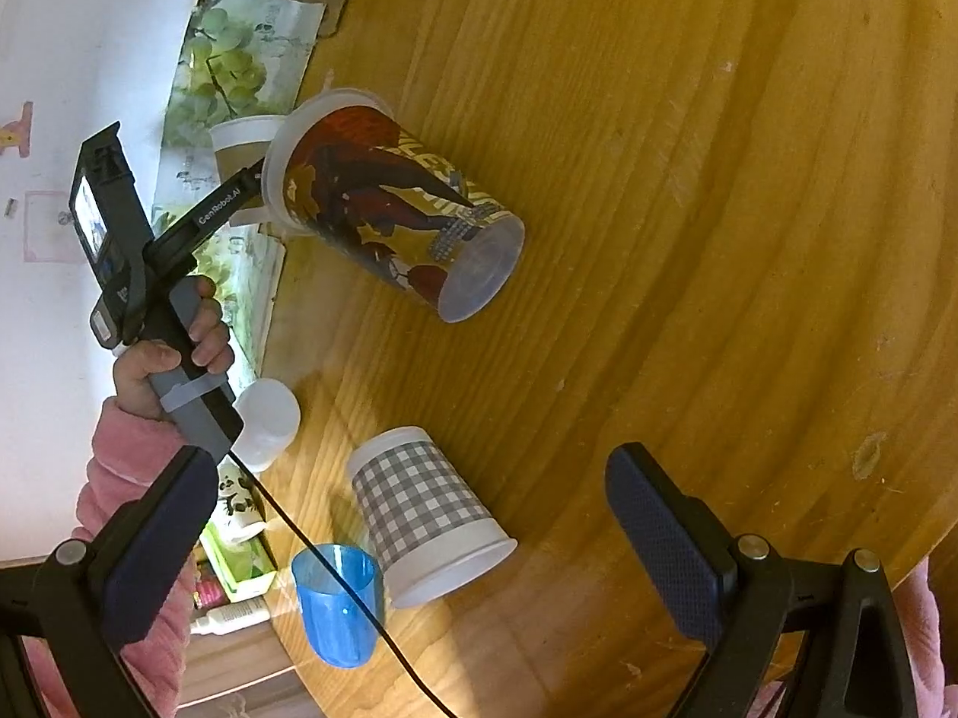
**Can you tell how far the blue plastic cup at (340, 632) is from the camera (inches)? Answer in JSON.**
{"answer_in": 11.8}

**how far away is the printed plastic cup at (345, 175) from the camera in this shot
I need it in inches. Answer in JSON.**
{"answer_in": 7.9}

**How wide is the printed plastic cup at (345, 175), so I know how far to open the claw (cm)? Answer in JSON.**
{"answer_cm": 6.0}

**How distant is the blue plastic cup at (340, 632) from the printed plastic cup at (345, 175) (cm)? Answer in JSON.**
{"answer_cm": 32.6}

